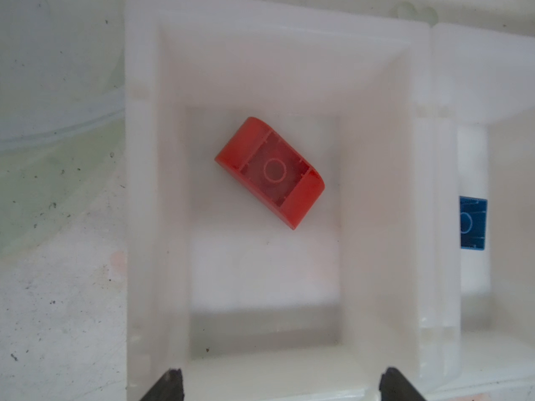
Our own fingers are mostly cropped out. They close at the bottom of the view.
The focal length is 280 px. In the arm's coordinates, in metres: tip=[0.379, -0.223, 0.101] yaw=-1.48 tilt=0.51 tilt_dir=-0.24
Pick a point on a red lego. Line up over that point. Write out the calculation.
Red lego: at (270, 172)
Going straight down, the gripper lands at: (260, 313)
Gap right in the picture ≈ 0.004 m
Gap up in the picture ≈ 0.080 m
Picture right, in the arm's axes = (cos(yaw), sin(yaw)) = (cos(-1.48), sin(-1.48)) = (0.091, -0.996)
Picture up, in the arm's axes = (-sin(yaw), cos(yaw)) = (0.996, 0.091)
Move = gap right × picture right + gap up × picture up = 0.004 × (0.091, -0.996) + 0.080 × (0.996, 0.091) = (0.080, 0.003) m
Goal = tip + move = (0.379, -0.223) + (0.080, 0.003) = (0.459, -0.220) m
Length of the move = √(0.080² + 0.003²) = 0.080 m
Lined up before the move (within 0.02 m)? 0.080 ≥ 0.02, so no
